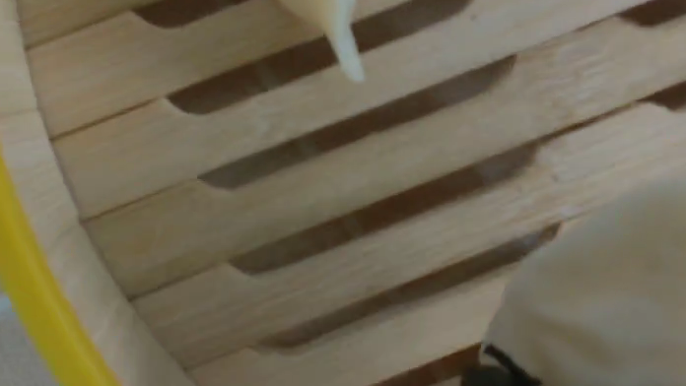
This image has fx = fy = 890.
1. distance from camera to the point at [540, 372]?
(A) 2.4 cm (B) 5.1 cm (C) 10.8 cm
(C) 10.8 cm
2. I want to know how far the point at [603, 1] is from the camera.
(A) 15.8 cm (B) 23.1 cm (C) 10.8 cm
(A) 15.8 cm
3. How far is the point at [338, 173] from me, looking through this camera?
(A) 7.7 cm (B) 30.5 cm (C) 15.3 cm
(C) 15.3 cm
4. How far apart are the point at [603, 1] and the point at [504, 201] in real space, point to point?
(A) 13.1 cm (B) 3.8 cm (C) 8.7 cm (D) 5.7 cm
(B) 3.8 cm
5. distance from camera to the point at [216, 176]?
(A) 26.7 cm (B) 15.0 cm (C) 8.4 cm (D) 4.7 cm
(B) 15.0 cm
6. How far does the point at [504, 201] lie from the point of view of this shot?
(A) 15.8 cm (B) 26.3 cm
(A) 15.8 cm
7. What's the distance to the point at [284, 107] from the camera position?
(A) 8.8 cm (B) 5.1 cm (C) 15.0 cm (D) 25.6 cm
(C) 15.0 cm
